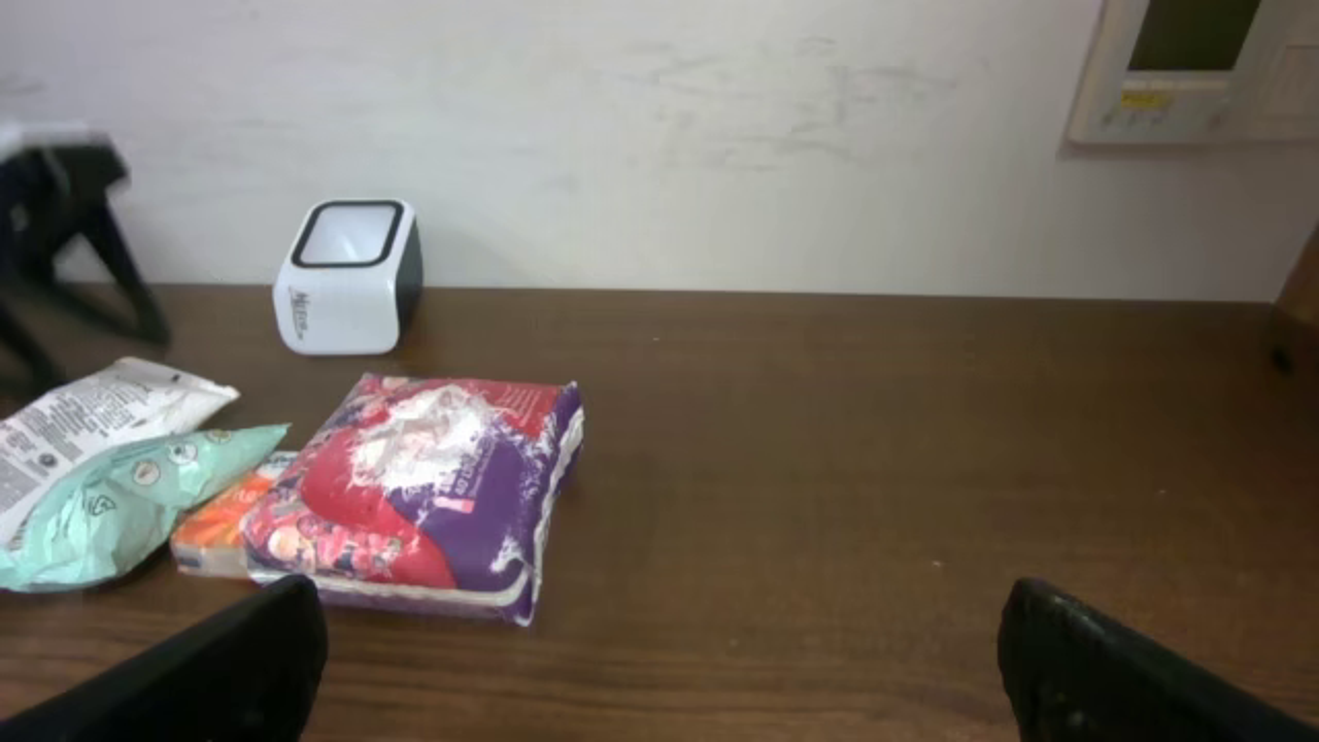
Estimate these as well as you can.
Given the mint pouch, is the red-and-purple pack left or right of it in the image?
Answer: Right.
Is the red-and-purple pack under 4.9 cm wide? Return a boolean.
Answer: False
